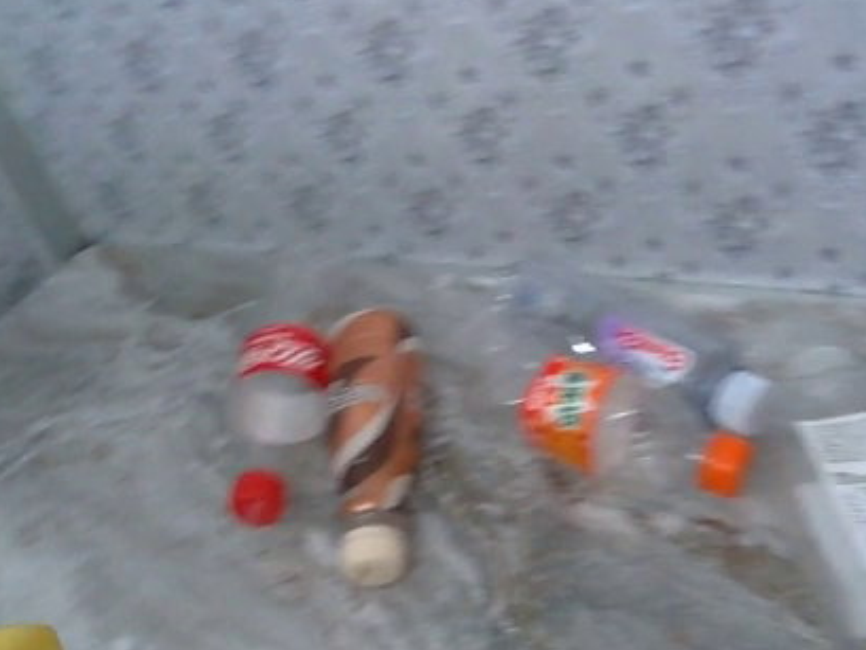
Question: For a person standing where the camera is and facing the same way, which hand, left or right, is farther from the orange cap located at column 725, row 462?
Answer: left

Question: Sharing only one half of the picture, right or left, which half would mostly leave out the loose red cap located at column 259, row 500?
Answer: right

Question: If the orange cap located at column 725, row 462 were moved slightly rightward in the frame, would it get farther from the loose red cap located at column 259, row 500 in the image?
Answer: yes

